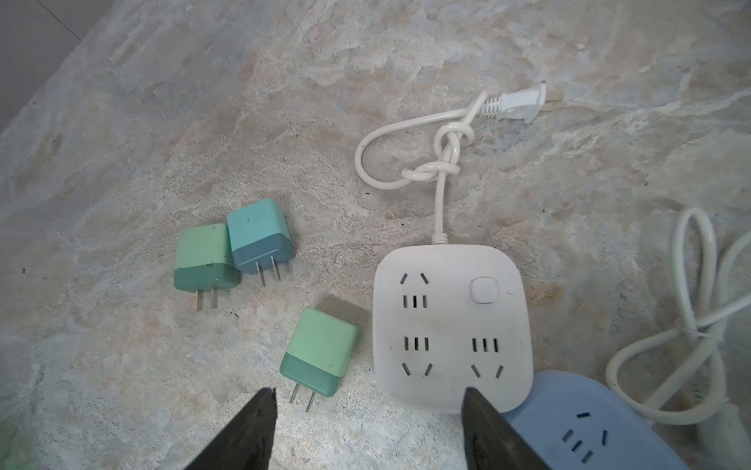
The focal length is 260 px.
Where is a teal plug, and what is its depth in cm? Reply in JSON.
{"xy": [259, 236], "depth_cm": 20.1}
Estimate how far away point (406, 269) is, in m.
0.181
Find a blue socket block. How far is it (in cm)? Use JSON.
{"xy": [590, 427], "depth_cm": 14.8}
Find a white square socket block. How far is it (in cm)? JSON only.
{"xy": [451, 325], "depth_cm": 16.9}
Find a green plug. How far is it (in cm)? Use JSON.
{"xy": [321, 350], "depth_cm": 17.6}
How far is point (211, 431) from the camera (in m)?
0.198
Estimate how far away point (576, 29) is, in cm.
24.6
